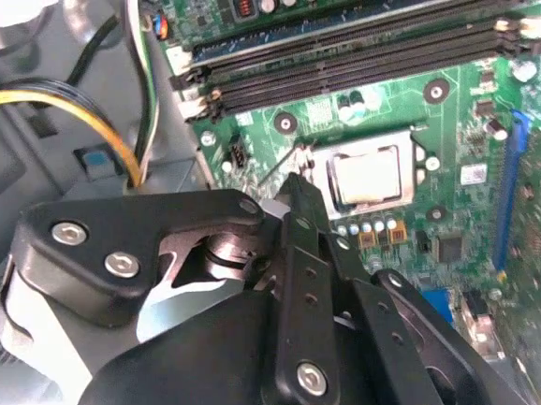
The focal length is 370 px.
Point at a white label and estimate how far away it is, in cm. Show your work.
Position in the image: (473, 173)
Edges: (460, 174), (487, 174)
Apparent size = 487 - 460 = 27 px
Physical size ≈ 1.4 cm
Distance = focal length × physical size / apparent size = 370 × 1.4 / 27 = 19.2 cm
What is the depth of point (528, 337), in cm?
20.9
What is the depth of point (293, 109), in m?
0.190
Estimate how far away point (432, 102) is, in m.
0.181
